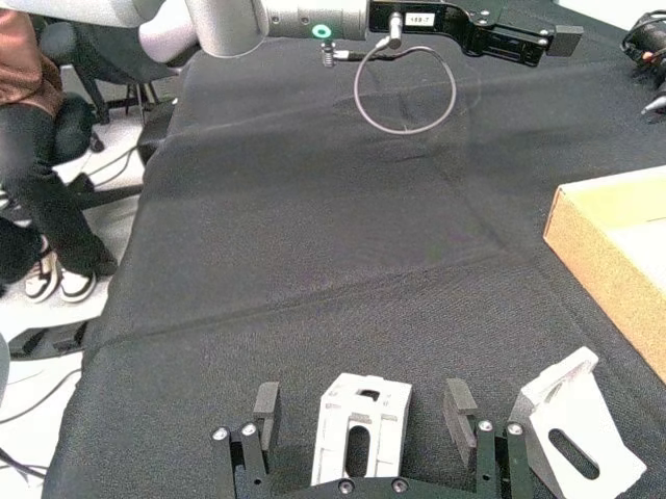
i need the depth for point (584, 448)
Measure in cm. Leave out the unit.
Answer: 16.4
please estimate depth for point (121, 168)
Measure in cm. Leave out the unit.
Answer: 193.2
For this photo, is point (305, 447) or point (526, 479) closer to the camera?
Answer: point (526, 479)
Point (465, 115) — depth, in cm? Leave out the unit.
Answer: 40.2
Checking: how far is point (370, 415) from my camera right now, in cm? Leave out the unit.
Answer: 16.1
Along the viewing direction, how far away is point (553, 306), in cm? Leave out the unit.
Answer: 22.6
